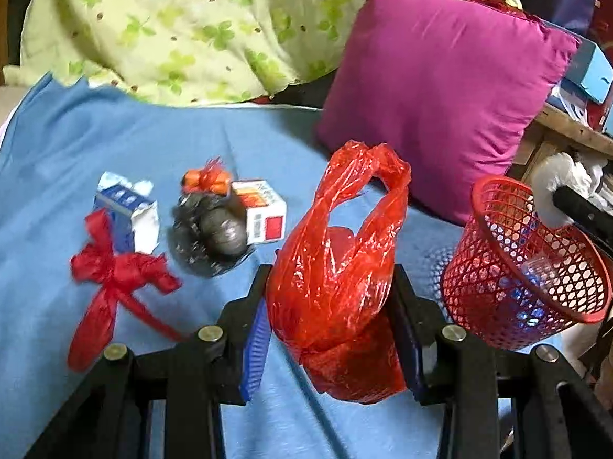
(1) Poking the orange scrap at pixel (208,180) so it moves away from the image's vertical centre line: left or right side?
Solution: right
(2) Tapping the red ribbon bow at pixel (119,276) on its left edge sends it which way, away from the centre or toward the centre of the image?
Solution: toward the centre
